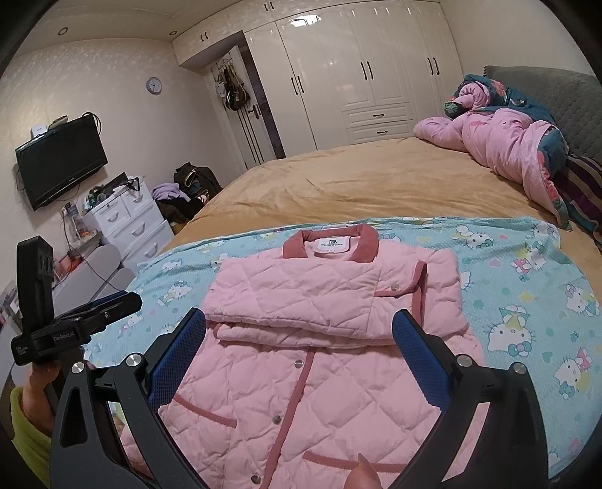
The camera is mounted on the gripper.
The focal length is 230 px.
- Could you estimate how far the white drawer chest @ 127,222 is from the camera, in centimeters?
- Approximately 131.0 cm
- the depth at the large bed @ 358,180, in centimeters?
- Approximately 94.5 cm
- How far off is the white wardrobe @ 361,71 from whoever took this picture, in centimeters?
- Approximately 189.2 cm
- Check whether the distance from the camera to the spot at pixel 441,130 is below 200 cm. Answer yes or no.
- Yes
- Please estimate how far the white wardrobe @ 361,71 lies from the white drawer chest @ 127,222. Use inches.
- Approximately 103.4 in
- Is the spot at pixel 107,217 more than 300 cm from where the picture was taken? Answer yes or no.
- No
